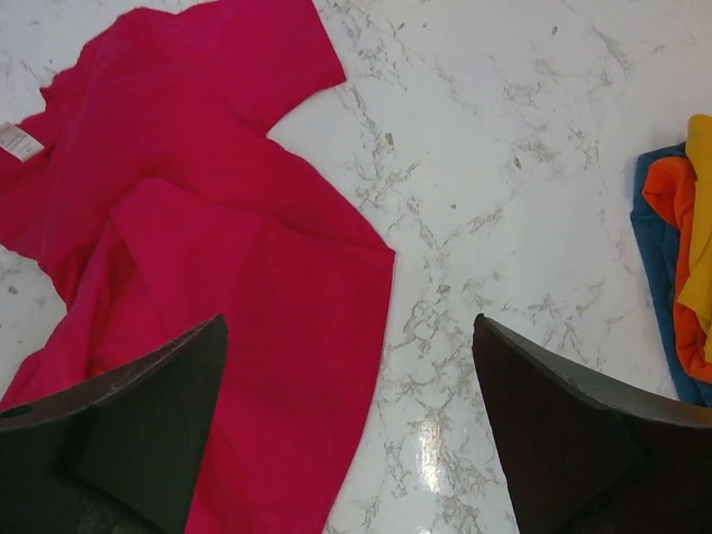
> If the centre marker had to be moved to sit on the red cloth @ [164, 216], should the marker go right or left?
left
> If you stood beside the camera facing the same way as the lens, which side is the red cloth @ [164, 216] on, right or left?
left
